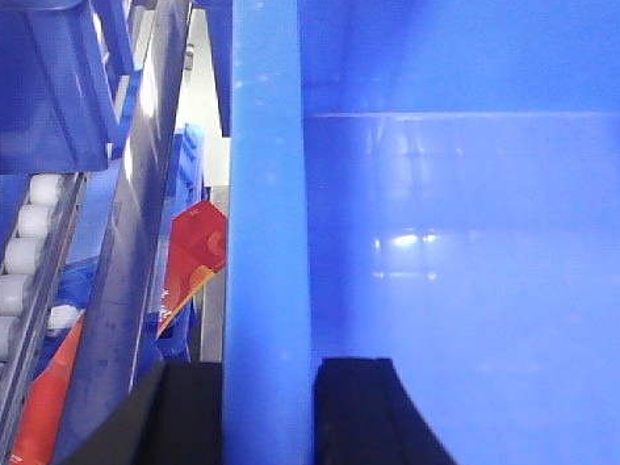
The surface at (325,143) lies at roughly 0.337 m from the camera.
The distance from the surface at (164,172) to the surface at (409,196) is 0.267 m.
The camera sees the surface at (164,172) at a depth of 0.525 m.
